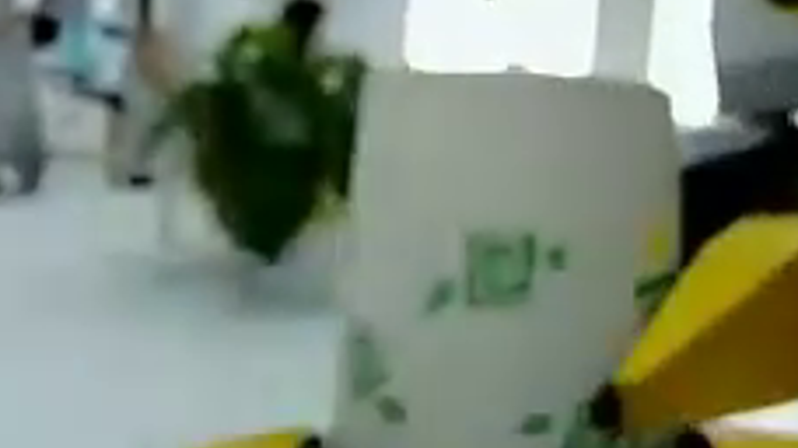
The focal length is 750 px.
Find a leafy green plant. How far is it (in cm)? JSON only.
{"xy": [260, 141], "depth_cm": 71.2}
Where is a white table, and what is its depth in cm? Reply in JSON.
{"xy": [26, 327], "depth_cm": 58.6}
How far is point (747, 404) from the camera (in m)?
0.11
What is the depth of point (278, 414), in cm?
52.4
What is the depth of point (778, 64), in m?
0.19
